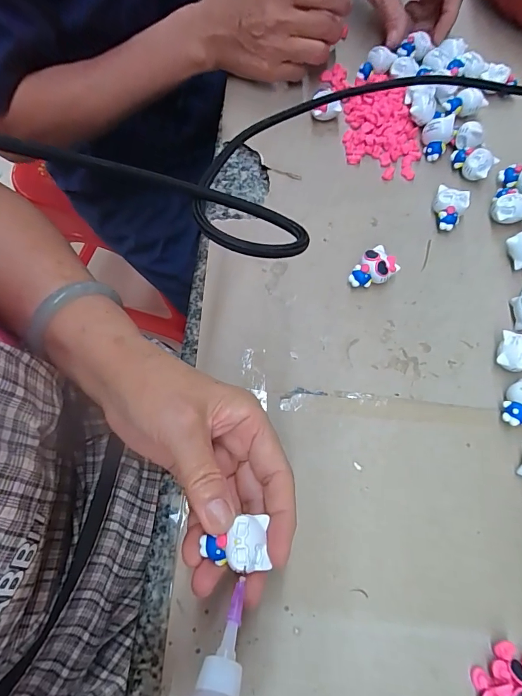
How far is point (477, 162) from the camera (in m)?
0.32
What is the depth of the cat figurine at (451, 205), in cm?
31.2
